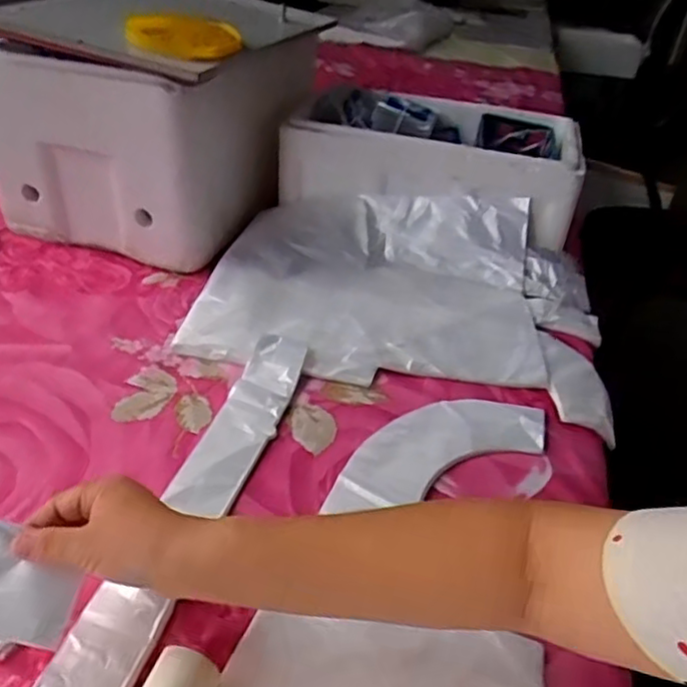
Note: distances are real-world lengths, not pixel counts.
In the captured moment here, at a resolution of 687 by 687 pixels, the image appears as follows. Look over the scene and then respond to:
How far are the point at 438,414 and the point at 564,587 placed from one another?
296mm

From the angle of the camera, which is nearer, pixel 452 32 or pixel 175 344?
pixel 175 344

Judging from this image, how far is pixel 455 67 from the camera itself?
1965mm

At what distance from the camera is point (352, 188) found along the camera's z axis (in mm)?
850

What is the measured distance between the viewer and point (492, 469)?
58.1cm

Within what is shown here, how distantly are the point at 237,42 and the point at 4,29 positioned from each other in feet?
0.804

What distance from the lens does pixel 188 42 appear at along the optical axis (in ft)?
2.388

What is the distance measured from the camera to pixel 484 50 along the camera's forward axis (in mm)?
2176

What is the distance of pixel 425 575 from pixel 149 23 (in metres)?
0.677

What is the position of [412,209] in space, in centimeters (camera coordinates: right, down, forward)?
(8.9, -17.4, 84.2)

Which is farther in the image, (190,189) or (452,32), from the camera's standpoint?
(452,32)

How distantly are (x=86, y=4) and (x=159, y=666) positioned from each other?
0.762 meters

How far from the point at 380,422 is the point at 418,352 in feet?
0.349

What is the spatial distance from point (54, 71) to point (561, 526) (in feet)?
2.176

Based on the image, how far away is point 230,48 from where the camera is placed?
2.414ft

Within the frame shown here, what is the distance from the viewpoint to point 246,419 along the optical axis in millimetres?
603

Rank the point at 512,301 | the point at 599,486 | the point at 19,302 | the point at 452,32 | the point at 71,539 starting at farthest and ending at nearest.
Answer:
the point at 452,32
the point at 512,301
the point at 19,302
the point at 599,486
the point at 71,539

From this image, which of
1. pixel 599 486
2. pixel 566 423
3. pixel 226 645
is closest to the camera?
pixel 226 645

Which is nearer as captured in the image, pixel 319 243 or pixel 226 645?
pixel 226 645

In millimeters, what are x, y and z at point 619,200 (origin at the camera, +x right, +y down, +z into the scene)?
(954, -493, 2234)

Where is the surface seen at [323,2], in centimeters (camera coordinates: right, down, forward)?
(-8.0, -139.3, 264.0)

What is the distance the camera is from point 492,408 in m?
0.637

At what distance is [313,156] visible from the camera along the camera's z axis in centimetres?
84.3
